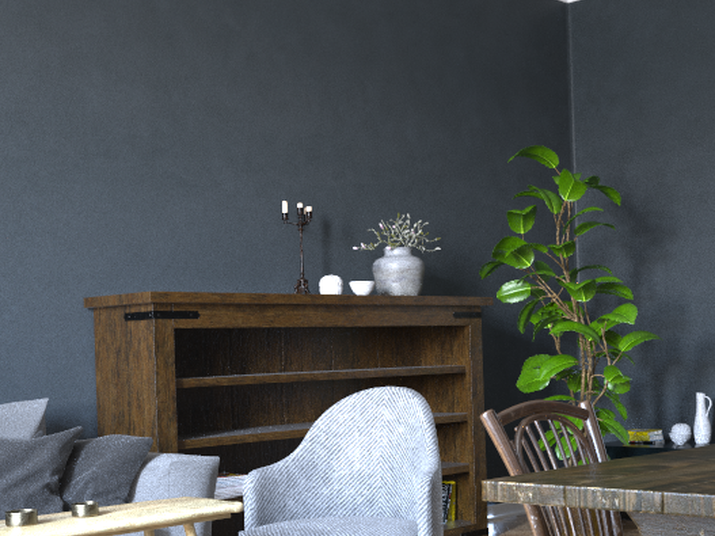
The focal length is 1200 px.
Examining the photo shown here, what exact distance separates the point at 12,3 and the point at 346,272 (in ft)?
6.24

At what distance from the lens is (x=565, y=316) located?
5.74m

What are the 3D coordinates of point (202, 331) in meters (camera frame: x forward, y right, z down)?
(5.12, -0.64, 0.27)

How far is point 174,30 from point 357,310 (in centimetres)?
139

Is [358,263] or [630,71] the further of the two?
[630,71]

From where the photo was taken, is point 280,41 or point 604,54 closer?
point 280,41

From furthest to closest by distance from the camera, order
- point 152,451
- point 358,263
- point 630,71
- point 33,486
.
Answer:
1. point 630,71
2. point 358,263
3. point 152,451
4. point 33,486

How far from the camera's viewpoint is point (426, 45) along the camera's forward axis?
20.6 ft

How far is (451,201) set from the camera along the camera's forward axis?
20.7 feet

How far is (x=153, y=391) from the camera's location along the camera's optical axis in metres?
4.50

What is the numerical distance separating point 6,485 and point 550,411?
2.12 m

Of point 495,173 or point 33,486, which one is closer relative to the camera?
point 33,486

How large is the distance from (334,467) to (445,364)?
2.16 metres

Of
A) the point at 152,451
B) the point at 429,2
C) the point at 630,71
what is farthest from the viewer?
the point at 630,71

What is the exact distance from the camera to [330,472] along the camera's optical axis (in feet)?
12.4

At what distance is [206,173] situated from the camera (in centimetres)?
526

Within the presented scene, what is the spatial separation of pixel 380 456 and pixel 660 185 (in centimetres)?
346

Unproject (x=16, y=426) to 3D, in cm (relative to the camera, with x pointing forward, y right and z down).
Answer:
(419, -115, 54)

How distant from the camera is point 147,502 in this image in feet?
10.4

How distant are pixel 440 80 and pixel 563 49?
113 cm

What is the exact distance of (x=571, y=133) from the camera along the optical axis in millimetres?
7086

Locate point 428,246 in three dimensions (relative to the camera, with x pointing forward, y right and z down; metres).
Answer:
(6.17, 0.36, -0.11)

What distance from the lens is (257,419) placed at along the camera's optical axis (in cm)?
528
